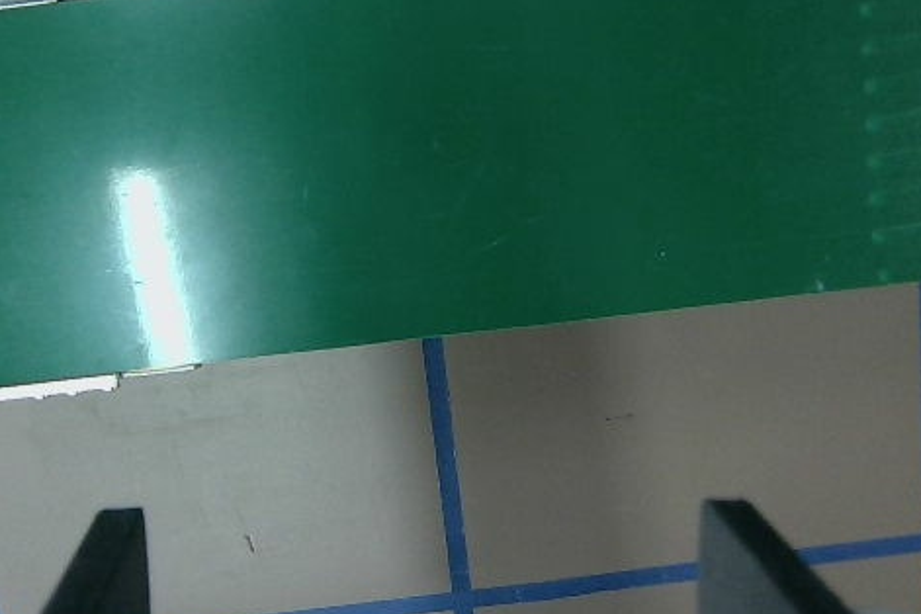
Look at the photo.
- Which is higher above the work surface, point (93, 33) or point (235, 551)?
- It's point (93, 33).
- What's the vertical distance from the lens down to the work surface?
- It's 42 centimeters up.
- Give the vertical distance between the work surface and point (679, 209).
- Its height is 7 centimeters.
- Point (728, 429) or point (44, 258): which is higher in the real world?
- It's point (44, 258).
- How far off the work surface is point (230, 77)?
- It's 7 centimeters up.
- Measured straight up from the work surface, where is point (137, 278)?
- It's 7 centimeters up.
